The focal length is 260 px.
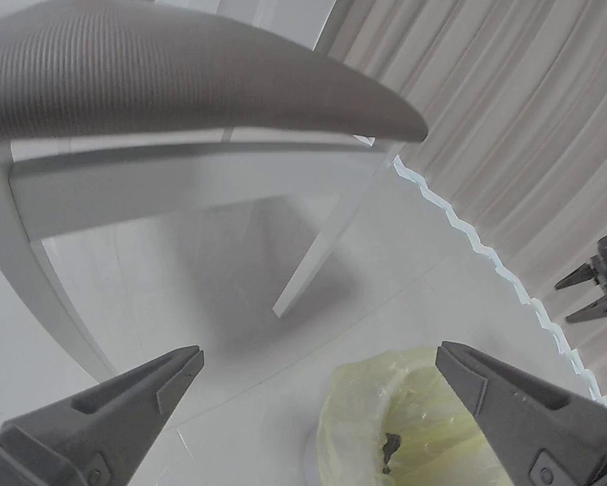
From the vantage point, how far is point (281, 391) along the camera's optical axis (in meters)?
0.43

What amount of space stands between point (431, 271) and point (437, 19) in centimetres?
144.8

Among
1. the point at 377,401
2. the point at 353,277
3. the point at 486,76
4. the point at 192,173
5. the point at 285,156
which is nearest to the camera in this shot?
the point at 192,173

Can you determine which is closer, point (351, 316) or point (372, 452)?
point (372, 452)

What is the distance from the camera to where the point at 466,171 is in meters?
1.22

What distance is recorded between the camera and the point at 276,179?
0.19 m

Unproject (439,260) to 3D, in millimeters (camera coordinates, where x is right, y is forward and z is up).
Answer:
(539, 948, -77)

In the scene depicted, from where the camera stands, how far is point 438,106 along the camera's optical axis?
122.8cm

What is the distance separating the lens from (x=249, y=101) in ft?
0.35

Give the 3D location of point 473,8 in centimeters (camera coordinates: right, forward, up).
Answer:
(92.5, 88.6, 126.2)

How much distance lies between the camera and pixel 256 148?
163 mm

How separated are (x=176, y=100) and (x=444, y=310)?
0.89 meters

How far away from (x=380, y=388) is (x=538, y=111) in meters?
1.44

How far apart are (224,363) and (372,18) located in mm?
2020

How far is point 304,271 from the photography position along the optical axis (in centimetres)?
43.4

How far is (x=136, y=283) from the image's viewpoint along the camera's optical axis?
0.45 meters

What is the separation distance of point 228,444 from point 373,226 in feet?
2.56

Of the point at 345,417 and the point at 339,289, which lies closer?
the point at 345,417

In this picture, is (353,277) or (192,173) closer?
(192,173)

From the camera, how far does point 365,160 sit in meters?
0.26

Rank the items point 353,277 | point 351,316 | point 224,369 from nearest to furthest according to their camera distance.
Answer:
point 224,369, point 351,316, point 353,277

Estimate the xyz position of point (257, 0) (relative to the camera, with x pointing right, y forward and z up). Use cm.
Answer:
(-31.2, 120.9, 152.5)

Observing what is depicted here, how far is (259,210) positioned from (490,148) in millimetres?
1240
